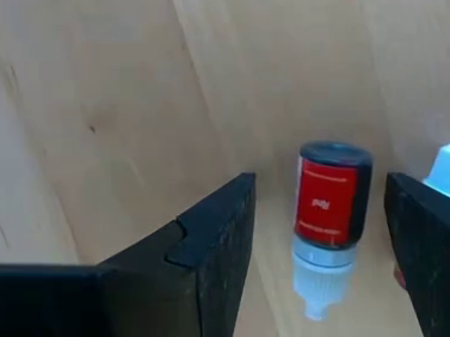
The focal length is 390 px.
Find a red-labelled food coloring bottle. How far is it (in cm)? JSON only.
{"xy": [334, 163], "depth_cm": 9.3}
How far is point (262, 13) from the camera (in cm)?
9.9
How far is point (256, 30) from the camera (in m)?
0.100
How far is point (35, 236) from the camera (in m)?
0.107
